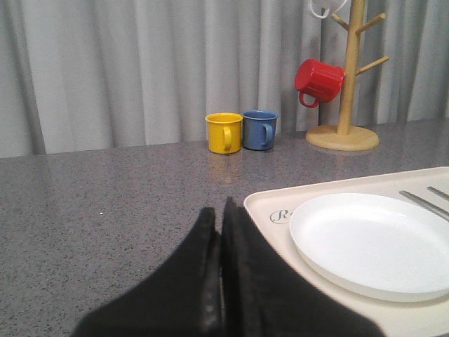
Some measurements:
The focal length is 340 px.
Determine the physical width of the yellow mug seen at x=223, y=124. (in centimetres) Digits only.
6.5

